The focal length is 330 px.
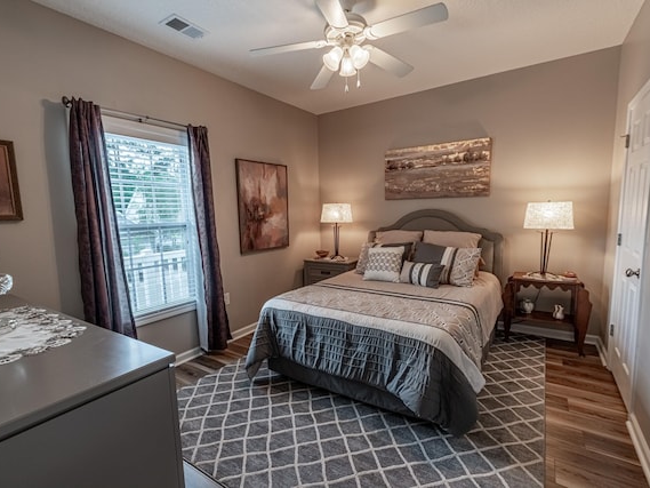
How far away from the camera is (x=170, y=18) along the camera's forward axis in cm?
229

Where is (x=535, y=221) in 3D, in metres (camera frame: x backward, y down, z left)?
(-2.94, -0.21, -1.89)

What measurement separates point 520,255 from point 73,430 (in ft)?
12.1

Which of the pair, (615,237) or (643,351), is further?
(615,237)

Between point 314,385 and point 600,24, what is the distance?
11.3ft

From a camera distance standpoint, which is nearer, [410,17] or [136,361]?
[136,361]

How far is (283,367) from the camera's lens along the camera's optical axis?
2554mm

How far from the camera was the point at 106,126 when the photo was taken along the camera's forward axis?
2.46 meters

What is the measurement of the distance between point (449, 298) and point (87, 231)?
8.61 ft

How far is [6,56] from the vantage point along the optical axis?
1989mm

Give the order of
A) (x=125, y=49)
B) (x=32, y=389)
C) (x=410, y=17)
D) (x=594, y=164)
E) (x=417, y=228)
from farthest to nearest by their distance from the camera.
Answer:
(x=417, y=228) > (x=594, y=164) > (x=125, y=49) > (x=410, y=17) > (x=32, y=389)

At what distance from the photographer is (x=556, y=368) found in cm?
269

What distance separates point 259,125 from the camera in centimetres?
370

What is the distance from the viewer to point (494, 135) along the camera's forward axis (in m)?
3.43

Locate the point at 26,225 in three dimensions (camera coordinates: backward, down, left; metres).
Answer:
(-2.08, -0.11, 1.85)

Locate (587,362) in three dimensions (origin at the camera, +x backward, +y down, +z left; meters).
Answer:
(-2.76, 1.01, -2.23)

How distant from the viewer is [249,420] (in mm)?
2157

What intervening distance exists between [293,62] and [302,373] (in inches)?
104

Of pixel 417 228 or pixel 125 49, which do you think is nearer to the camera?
pixel 125 49

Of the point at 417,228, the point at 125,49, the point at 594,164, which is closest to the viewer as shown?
the point at 125,49

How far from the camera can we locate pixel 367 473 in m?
1.70

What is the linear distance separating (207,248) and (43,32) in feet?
5.98

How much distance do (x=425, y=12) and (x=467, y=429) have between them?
89.8 inches
